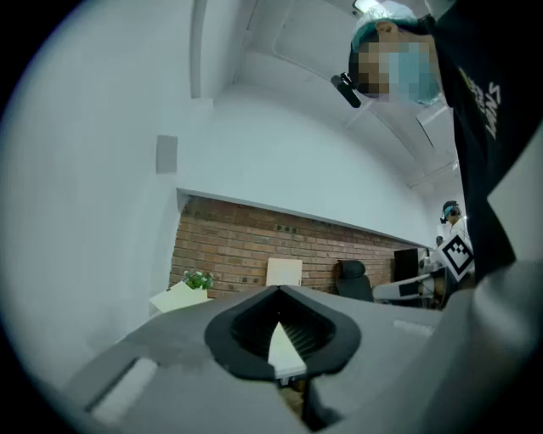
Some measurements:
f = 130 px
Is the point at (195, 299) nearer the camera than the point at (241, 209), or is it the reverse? The point at (195, 299).
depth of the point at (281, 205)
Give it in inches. About 34.4 inches.
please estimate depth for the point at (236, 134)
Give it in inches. About 36.2 inches.
